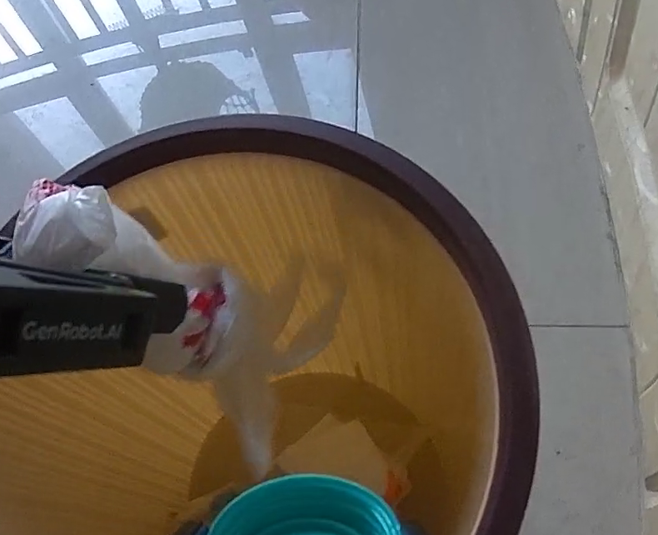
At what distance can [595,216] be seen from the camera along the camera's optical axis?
19.42 inches

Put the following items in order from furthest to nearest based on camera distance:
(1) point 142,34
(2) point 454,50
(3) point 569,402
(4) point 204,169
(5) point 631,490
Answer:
1. (1) point 142,34
2. (2) point 454,50
3. (3) point 569,402
4. (5) point 631,490
5. (4) point 204,169

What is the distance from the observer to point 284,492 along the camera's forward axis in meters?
0.135

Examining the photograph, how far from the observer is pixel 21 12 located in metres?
0.833

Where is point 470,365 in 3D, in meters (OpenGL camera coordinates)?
(0.052, -0.035, -0.223)

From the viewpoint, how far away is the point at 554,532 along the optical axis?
0.381 meters

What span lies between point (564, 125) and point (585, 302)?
0.606 ft

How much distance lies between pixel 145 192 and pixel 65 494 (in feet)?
0.516

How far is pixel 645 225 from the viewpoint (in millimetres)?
346

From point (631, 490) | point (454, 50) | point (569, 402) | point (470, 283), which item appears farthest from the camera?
point (454, 50)

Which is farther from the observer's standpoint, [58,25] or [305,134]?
[58,25]

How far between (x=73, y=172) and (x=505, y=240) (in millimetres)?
351

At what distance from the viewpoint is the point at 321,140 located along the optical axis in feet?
0.777

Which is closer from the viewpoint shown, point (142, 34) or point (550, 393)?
point (550, 393)

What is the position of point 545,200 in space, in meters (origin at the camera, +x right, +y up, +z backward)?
(0.183, 0.062, -0.508)

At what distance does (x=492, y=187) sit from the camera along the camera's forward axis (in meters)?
0.522

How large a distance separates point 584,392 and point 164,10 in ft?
2.170

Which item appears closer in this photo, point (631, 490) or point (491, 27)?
point (631, 490)

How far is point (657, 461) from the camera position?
11.93 inches

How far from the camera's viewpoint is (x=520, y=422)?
17.5 cm

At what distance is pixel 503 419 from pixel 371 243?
0.114 meters

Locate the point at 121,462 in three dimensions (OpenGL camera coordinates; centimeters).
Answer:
(-12.3, -11.2, -33.9)

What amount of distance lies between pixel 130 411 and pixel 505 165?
375mm
